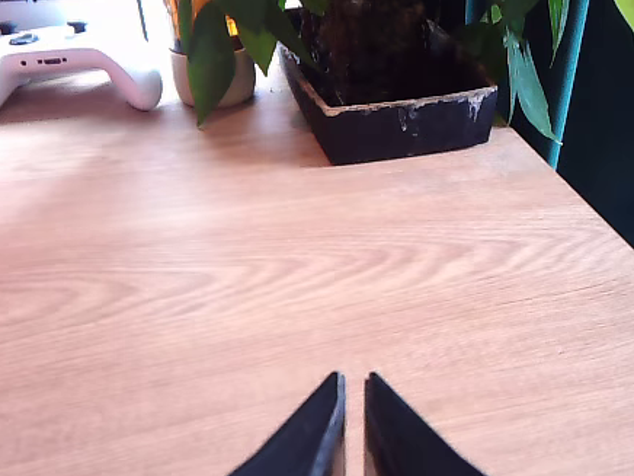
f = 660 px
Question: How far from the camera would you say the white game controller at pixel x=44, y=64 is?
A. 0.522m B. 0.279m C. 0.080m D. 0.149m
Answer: A

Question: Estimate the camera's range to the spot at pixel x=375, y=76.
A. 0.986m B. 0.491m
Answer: B

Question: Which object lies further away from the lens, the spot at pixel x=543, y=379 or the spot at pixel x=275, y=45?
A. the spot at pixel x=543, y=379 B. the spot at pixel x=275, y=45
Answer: B

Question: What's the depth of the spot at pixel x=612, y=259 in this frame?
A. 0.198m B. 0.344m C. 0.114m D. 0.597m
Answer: B

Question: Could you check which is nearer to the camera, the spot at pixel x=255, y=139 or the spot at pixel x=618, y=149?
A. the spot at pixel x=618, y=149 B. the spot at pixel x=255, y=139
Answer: B

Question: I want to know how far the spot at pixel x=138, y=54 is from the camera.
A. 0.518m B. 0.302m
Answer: A

